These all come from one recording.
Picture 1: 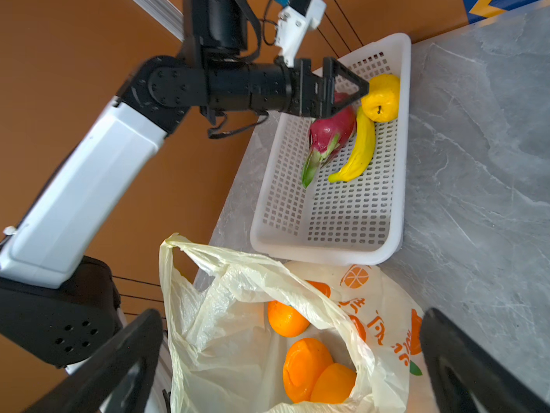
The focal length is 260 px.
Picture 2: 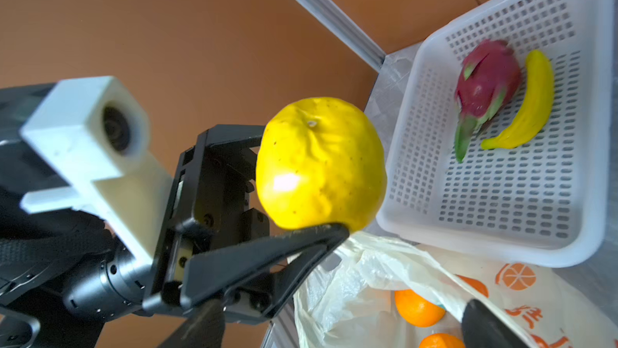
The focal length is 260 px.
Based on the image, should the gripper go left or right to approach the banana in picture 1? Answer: right
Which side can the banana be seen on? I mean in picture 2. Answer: right
